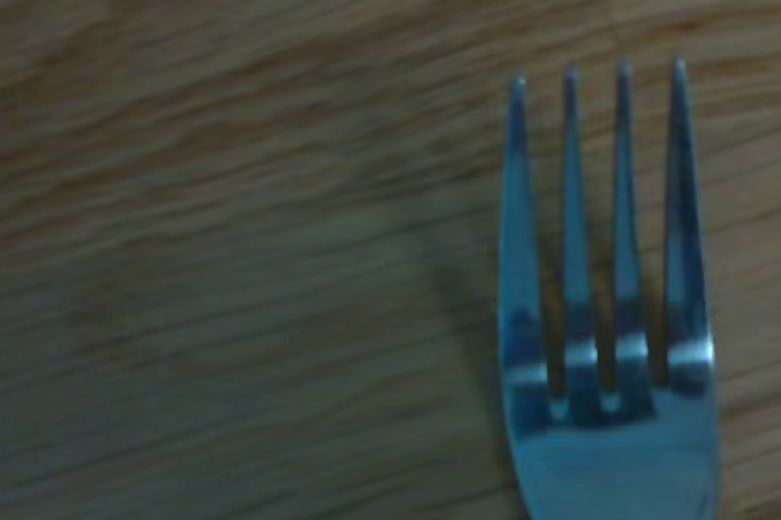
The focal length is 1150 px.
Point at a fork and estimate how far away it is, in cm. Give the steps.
Pixel: (613, 466)
Edges: (516, 472), (716, 456)
Size in the image = √((716 − 516)² + (472 − 456)²) = 201 px
Real size ≈ 2.5 cm
Depth = focal length × real size / size in the image = 1150 × 2.5 / 201 = 14.3 cm
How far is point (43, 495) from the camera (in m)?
0.152
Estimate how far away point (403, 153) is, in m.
0.159
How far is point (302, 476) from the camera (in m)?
0.153
